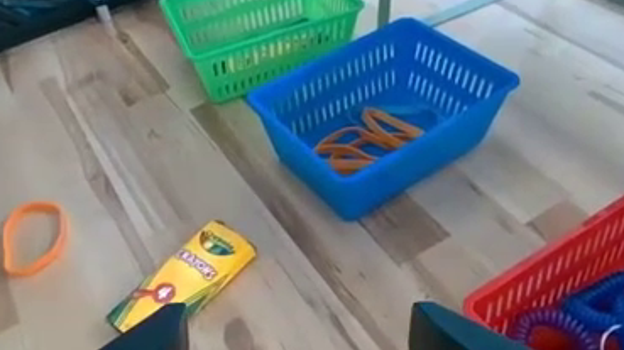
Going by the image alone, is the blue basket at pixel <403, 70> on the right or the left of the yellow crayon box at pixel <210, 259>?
Right.

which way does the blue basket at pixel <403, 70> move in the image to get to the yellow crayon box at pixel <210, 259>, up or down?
Down.

